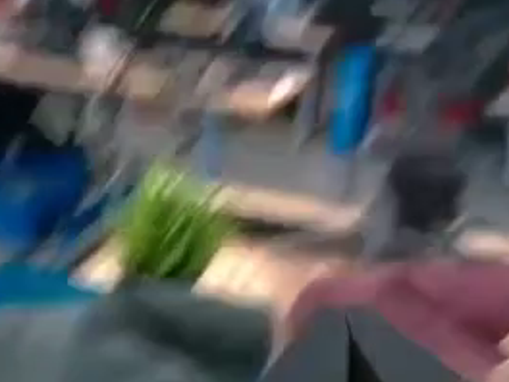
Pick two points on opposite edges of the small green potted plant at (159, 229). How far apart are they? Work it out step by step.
Real size ≈ 8.4 cm
Opposite edges: (123, 213), (213, 254)
Apparent size = √((213 - 123)² + (254 - 213)²) = 99 px
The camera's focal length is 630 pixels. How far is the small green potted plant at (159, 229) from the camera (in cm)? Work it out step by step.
Depth = focal length · real size / apparent size = 630 · 8.4 / 99 = 53.5 cm
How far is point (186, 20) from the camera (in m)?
4.011
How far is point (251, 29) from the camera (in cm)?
411.2
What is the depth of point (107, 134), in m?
3.175
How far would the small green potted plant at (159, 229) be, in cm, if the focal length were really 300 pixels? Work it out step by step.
Depth = focal length · real size / apparent size = 300 · 8.4 / 99 = 25.5 cm
